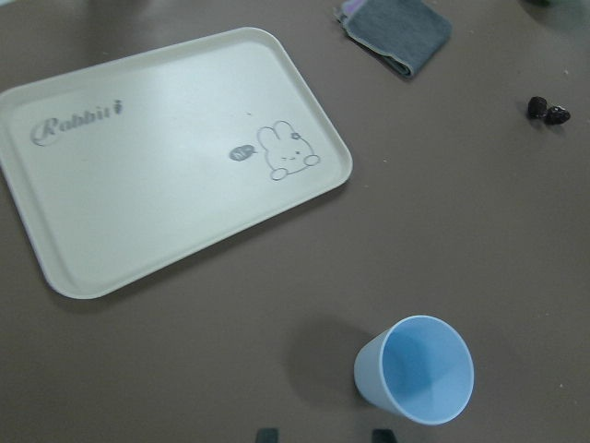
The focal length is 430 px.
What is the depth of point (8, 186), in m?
0.376
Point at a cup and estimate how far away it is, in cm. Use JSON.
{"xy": [415, 369], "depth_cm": 38.7}
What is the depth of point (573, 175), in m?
0.546
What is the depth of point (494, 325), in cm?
44.1
